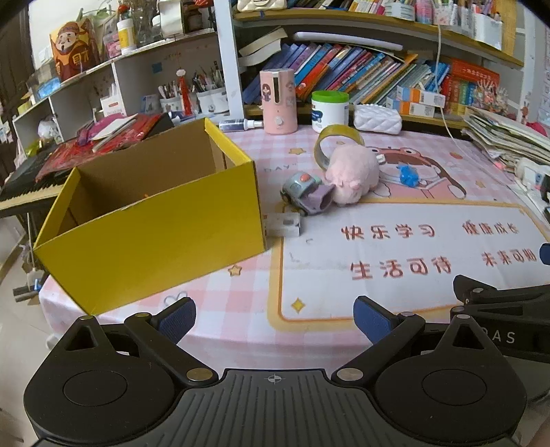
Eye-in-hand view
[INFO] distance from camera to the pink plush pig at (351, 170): 325 mm
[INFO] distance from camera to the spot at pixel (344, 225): 332 mm
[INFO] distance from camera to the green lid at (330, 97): 513 mm
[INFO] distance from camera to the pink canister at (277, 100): 533 mm
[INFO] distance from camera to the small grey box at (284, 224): 319 mm
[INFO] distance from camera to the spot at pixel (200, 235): 246 mm
